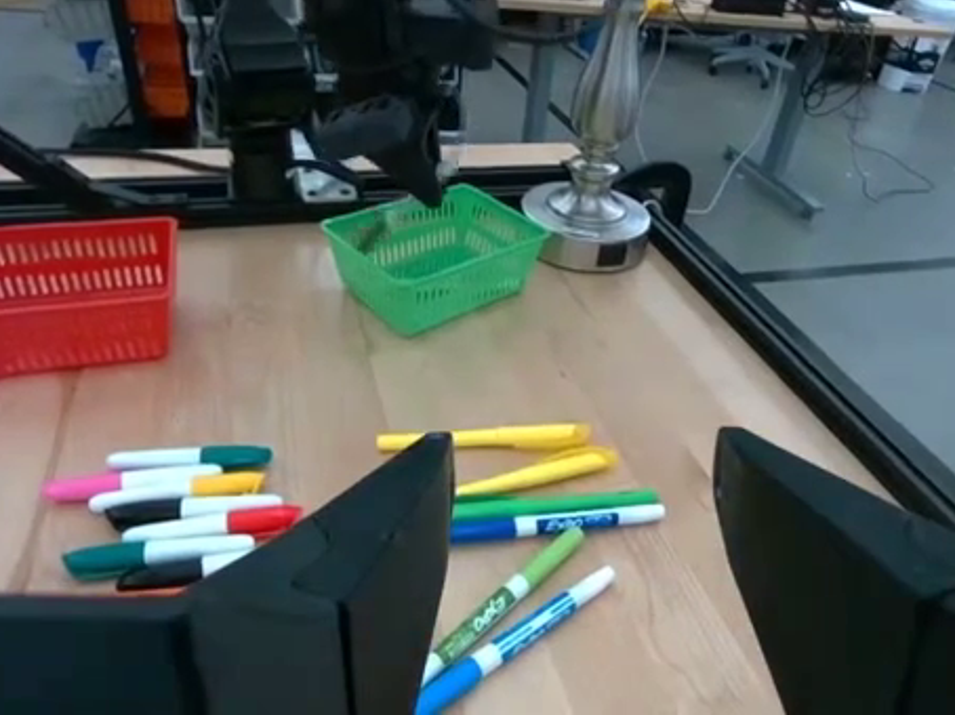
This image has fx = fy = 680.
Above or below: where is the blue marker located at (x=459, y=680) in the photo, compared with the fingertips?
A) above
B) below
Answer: B)
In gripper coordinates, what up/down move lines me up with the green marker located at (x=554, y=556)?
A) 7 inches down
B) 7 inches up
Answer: A)
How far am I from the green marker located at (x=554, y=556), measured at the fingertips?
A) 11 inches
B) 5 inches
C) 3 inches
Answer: A)
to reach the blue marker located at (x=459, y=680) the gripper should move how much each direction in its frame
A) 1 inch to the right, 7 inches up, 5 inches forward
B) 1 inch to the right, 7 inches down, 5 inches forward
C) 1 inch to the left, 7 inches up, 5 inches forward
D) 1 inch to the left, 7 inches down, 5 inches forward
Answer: D)
